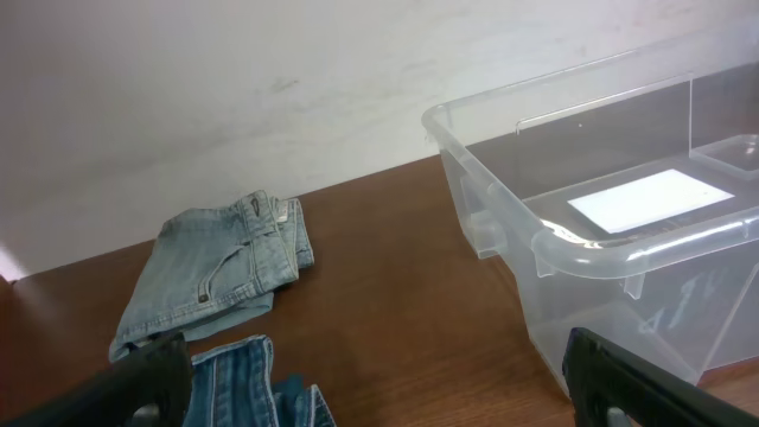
The jeans @ <233, 250>: still ahead of the fingertips after they advance 50 cm in the direction they face?

Nope.

How far must the arm move sideways so the gripper is aligned with the jeans @ <233, 250>? (in centimetres)

18.1 cm to the left.

